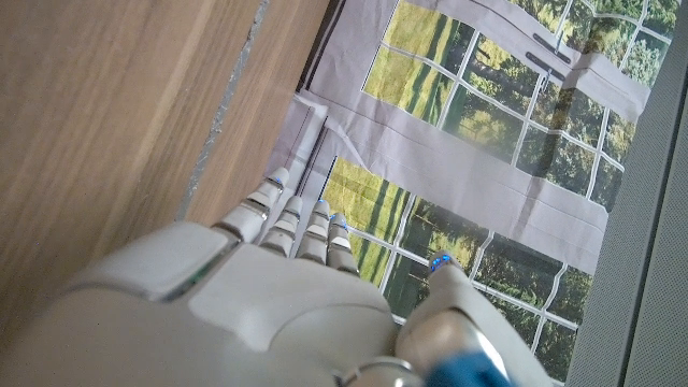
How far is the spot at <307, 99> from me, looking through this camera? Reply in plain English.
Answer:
From the viewpoint of this photo, the spot at <307, 99> is 53.0 cm away.
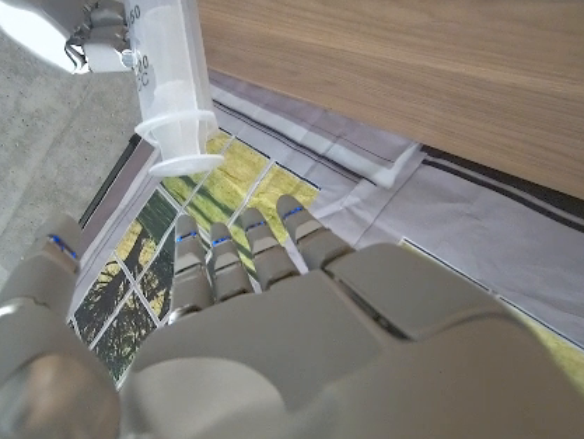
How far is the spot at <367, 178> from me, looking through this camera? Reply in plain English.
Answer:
From the viewpoint of this photo, the spot at <367, 178> is 54.5 cm away.
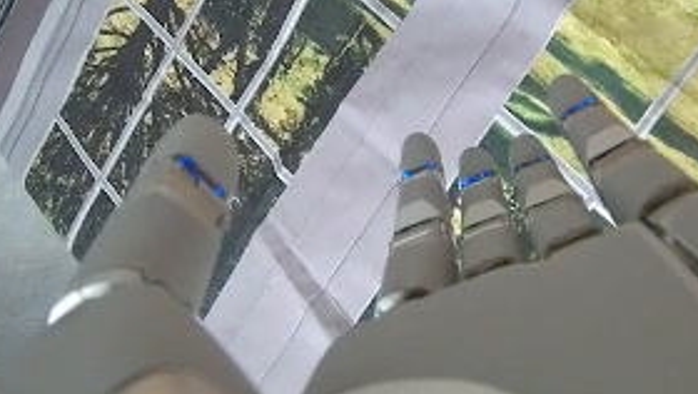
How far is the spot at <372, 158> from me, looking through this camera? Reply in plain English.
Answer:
From the viewpoint of this photo, the spot at <372, 158> is 58.6 cm away.
